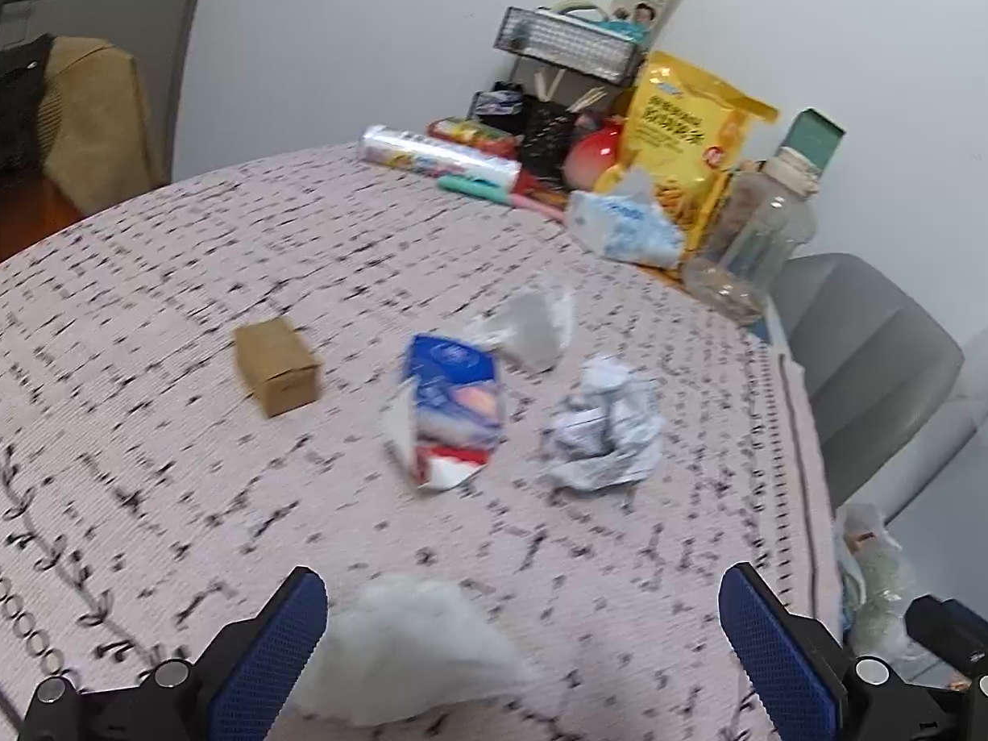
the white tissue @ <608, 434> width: 5.7 cm
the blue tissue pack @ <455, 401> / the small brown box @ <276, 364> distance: 9.3 cm
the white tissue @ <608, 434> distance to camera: 24.4 cm
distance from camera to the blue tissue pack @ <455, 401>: 25.2 cm
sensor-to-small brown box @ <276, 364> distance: 21.8 cm
